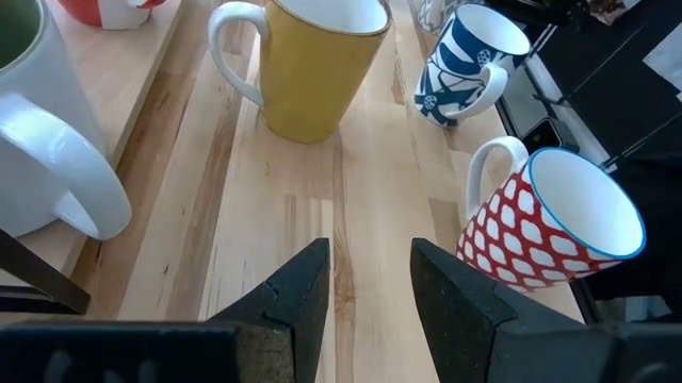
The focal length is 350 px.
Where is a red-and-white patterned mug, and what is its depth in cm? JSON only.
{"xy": [555, 229], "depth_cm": 20.2}
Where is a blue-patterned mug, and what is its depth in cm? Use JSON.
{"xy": [482, 49], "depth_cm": 30.9}
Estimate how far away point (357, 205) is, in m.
0.29
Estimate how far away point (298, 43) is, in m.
0.23
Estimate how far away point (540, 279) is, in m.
0.23
